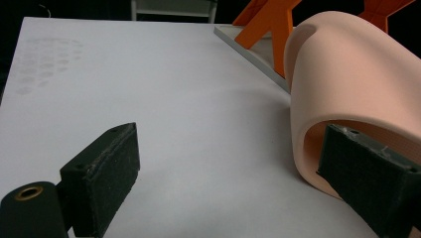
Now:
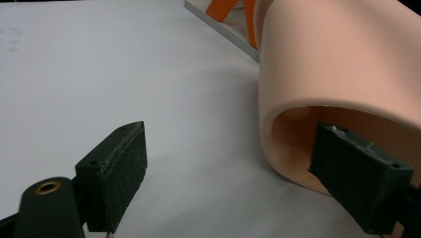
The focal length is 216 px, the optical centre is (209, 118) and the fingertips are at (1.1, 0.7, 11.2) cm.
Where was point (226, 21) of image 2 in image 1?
[253, 49]
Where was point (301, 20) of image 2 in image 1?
[331, 55]
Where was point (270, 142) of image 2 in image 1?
[302, 150]
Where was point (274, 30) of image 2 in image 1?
[307, 61]
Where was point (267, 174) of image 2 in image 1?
[293, 180]
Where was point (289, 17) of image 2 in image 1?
[321, 52]
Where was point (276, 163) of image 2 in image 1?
[303, 169]
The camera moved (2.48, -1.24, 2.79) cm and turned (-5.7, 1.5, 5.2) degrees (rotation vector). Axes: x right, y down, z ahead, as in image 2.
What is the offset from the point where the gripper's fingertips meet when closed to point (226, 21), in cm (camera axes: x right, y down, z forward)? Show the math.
In image 1: (253, 49)
Lens distortion: small
Corrected for the turn = (253, 49) rotated by (5.7, -1.5, -5.2) degrees = (241, 21)
Parallax in x = 241 − 226 = 15 px
Pixels from centre = 241 − 209 = 32 px
Depth = (focal length × move right − pixels from centre × move ahead) ÷ parallax = (216 × 2.48 − 32 × 2.79) ÷ 15 = (535.68 − 89.28) ÷ 15 = 446.4 ÷ 15 = 29.8 cm
Right of the camera = (x − centre x) × depth ÷ focal length = (226 − 209) × 29.8 ÷ 216 = 2.3 cm
Down from the camera = (y − centre y) × depth ÷ focal length = (21 − 118) × 29.8 ÷ 216 = -13.4 cm
From the fingertips = (right, down, depth) − fingertips = (2.3, -13.4, 29.8) − (1.1, 0.7, 11.2) = (1.2, -14.1, 18.6) cm
Would closing now pinch that exact spot? no
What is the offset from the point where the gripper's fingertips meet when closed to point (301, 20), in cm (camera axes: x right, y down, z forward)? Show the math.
In image 1: (331, 55)
Lens distortion: small
Corrected for the turn = (331, 55) rotated by (5.7, -1.5, -5.2) degrees = (321, 21)
Parallax in x = 321 − 301 = 20 px
Pixels from centre = 321 − 209 = 112 px
Depth = (focal length × move right − pixels from centre × move ahead) ÷ parallax = (216 × 2.48 − 112 × 2.79) ÷ 20 = (535.68 − 312.48) ÷ 20 = 223.2 ÷ 20 = 11.2 cm
Right of the camera = (x − centre x) × depth ÷ focal length = (301 − 209) × 11.2 ÷ 216 = 4.8 cm
Down from the camera = (y − centre y) × depth ÷ focal length = (20 − 118) × 11.2 ÷ 216 = -5.1 cm
From the fingertips = (right, down, depth) − fingertips = (4.8, -5.1, 11.2) − (1.1, 0.7, 11.2) = (3.7, -5.8, 0.0) cm
Would closing now pinch that exact spot? no
